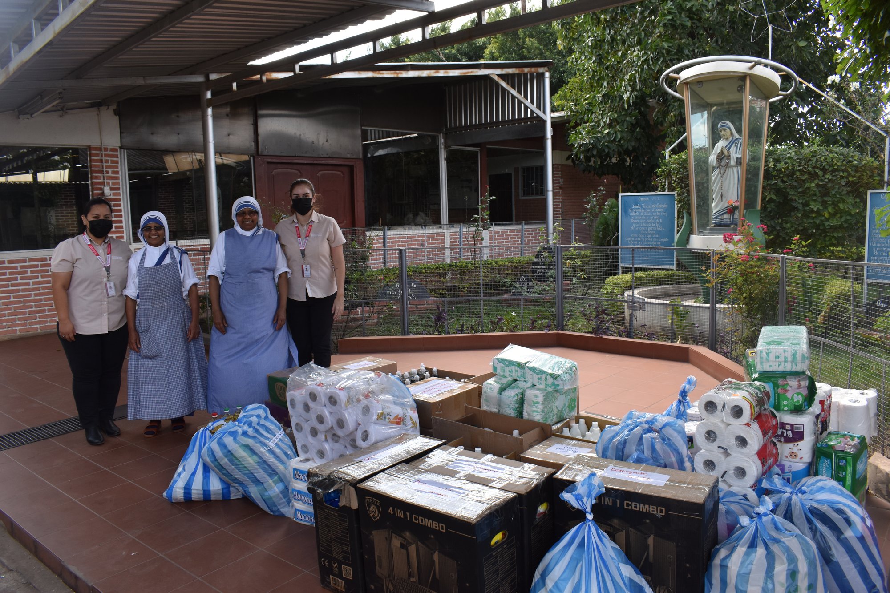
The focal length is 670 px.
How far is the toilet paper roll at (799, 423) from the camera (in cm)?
310.0
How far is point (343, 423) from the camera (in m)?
3.336
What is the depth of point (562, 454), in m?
3.225
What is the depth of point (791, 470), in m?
3.092
